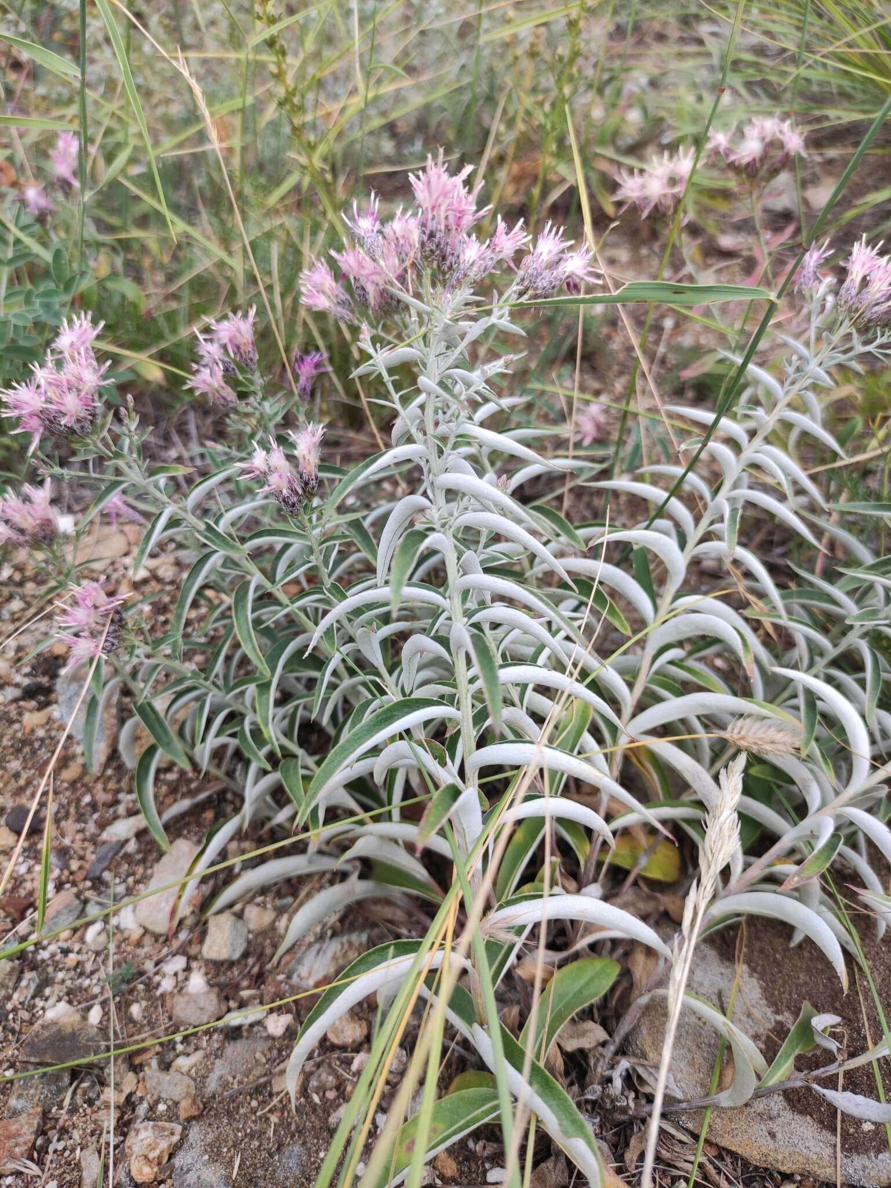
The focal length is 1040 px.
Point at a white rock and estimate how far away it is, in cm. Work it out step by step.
Position in the image: (160, 878)
Opposite edges: (148, 929), (184, 837)
Size in pixels = √((184 - 148)² + (929 - 837)²) = 99 px
Actual size ≈ 4.0 cm
Depth = focal length × actual size / size in pixels = 1040 × 4.0 / 99 = 42.0 cm
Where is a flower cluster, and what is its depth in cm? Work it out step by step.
Position in the image: (436, 251)
Opposite edges: (312, 263), (586, 249)
Size in pixels = √((586 - 312)² + (263 - 249)²) = 274 px
Actual size ≈ 8.2 cm
Depth = focal length × actual size / size in pixels = 1040 × 8.2 / 274 = 31.1 cm
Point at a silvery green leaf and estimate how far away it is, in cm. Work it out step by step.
Position in the image: (554, 764)
Opposite edges: (480, 748), (661, 826)
Size in pixels = √((661 - 480)² + (826 - 748)²) = 197 px
Actual size ≈ 5.8 cm
Depth = focal length × actual size / size in pixels = 1040 × 5.8 / 197 = 30.6 cm
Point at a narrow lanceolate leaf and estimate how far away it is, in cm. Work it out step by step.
Position in the image: (658, 294)
Opposite edges: (513, 302), (773, 294)
Size in pixels = √((773 - 513)² + (302 - 294)²) = 260 px
Actual size ≈ 7.4 cm
Depth = focal length × actual size / size in pixels = 1040 × 7.4 / 260 = 29.6 cm
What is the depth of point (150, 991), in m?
0.40
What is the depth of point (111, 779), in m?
0.45
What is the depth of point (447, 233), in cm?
29.2
